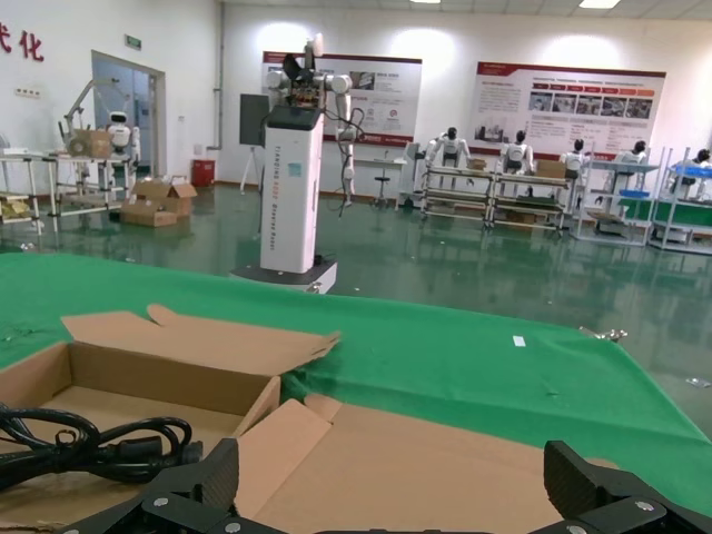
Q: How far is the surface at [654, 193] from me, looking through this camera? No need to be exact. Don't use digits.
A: five hundred forty-eight centimetres
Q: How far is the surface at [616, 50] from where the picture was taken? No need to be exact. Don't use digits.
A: five hundred seventy-eight centimetres
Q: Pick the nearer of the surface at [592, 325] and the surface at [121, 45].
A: the surface at [592, 325]
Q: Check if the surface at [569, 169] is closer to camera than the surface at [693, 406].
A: no
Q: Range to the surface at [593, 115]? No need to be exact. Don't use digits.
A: five hundred ninety-eight centimetres
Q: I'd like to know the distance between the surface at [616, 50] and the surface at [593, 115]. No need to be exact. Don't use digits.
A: eighty-five centimetres
